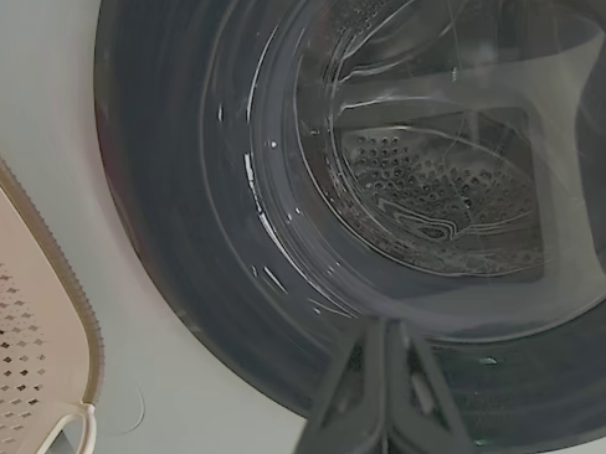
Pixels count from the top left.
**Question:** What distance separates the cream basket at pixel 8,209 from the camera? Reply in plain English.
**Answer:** The cream basket at pixel 8,209 appears at a camera distance of 441 millimetres.

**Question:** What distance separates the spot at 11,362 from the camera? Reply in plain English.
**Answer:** The spot at 11,362 appears at a camera distance of 495 millimetres.

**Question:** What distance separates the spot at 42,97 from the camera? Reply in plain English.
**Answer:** The spot at 42,97 appears at a camera distance of 434 millimetres.

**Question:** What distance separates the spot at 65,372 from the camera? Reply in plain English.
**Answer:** The spot at 65,372 appears at a camera distance of 492 millimetres.

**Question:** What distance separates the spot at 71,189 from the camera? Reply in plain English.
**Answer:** The spot at 71,189 appears at a camera distance of 457 millimetres.

